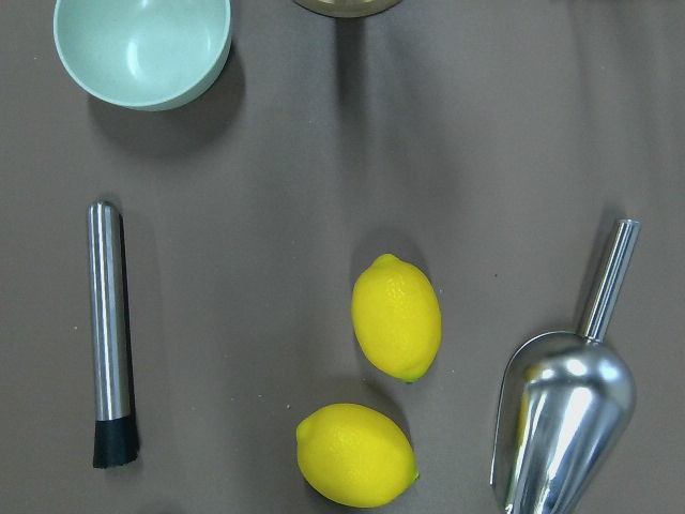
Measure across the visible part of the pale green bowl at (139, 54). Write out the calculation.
True size ≈ 12.5 cm
Opposite edges: (59, 55), (227, 55)
Size in the image = 227 - 59 = 168 px
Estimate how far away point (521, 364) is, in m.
0.381
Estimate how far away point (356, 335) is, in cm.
36.1
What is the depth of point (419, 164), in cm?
40.4
